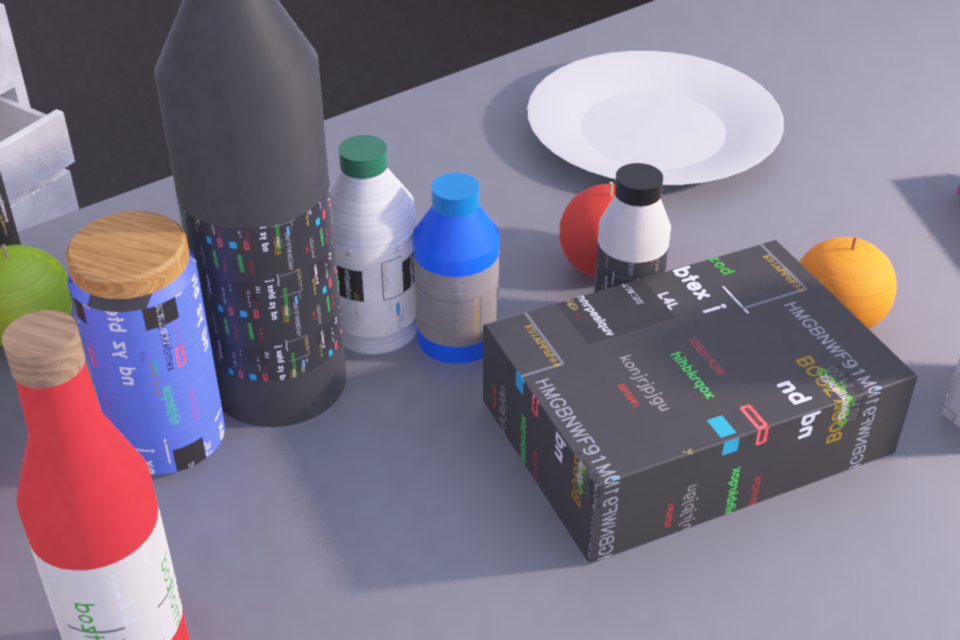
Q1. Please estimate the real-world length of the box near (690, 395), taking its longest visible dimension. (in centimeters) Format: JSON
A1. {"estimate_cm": 22.7}

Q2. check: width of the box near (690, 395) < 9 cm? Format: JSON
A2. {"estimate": false}

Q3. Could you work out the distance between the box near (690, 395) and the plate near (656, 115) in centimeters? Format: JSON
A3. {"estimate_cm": 41.5}

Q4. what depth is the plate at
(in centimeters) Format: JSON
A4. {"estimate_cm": 109.8}

